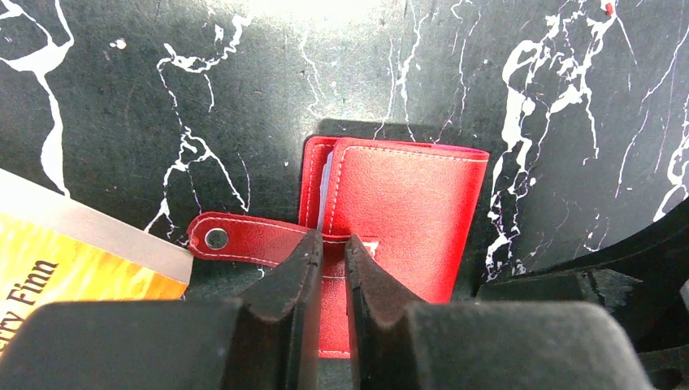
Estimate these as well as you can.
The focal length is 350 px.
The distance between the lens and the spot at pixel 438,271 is 6.5 in.
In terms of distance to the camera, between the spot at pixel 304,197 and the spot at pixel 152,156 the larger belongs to the spot at pixel 304,197.
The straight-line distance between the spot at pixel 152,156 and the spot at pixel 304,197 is 2.4 in.
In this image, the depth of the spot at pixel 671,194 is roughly 9.2 in.
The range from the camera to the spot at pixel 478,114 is 6.5 in.
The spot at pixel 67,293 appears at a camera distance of 4.8 in.
